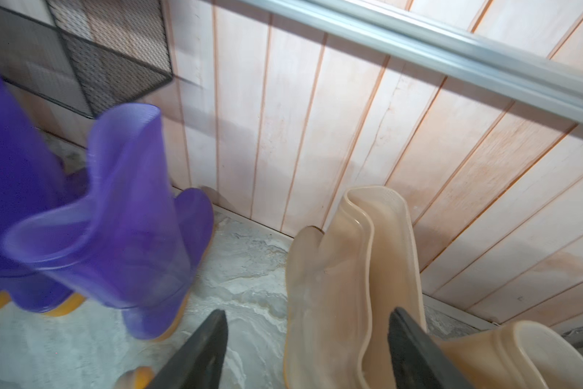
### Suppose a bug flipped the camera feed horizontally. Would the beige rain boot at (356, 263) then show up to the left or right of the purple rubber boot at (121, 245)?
Left

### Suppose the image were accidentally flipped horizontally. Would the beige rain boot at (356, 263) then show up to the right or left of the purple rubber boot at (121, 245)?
Left

